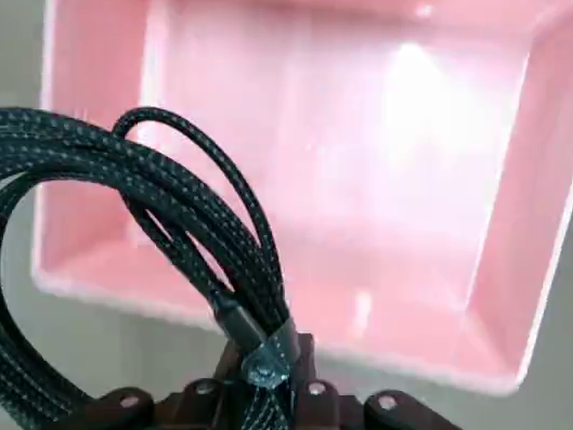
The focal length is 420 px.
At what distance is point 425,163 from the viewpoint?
31.9 centimetres

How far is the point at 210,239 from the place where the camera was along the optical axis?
4.68 inches

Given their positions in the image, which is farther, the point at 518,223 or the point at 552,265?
the point at 518,223

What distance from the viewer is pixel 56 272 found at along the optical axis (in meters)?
0.308

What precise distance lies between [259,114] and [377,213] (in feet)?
0.403

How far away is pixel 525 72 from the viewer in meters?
0.294

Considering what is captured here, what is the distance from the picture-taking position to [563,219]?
0.717 feet

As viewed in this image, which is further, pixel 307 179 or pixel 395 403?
pixel 307 179

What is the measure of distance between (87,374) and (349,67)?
37.1 centimetres

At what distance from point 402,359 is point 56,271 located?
25.3 cm

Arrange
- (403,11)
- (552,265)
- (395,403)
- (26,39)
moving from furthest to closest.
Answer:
(26,39), (403,11), (552,265), (395,403)

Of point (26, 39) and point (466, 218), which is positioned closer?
point (466, 218)

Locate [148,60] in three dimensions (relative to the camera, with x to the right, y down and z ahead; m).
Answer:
(-0.113, -0.128, 0.349)

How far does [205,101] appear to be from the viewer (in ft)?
1.127

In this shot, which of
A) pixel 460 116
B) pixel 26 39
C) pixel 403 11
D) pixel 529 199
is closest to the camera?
pixel 529 199

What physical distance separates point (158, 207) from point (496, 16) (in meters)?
0.257

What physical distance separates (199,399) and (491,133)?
0.288 metres

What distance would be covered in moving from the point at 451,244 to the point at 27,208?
0.376m

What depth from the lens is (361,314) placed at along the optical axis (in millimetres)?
335

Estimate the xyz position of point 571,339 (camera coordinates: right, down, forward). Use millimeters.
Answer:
(224, 98, 321)

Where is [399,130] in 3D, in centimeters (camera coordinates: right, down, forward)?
(8.6, -6.4, 31.9)

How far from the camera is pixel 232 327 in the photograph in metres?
0.123

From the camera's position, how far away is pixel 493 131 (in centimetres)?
30.7
